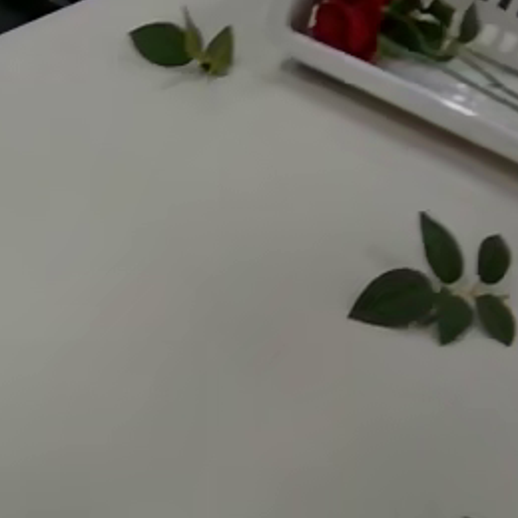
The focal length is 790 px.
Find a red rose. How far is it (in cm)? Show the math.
Location: (355, 30)
Opposite edges: (313, 20), (377, 34)
Size in the image = √((377 - 313)² + (34 - 20)²) = 66 px
True size ≈ 6.6 cm
Distance from the camera = focal length × true size / size in the image = 790 × 6.6 / 66 = 79.0 cm
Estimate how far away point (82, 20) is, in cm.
80.3
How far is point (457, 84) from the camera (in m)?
0.85
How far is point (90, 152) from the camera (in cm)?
63.7
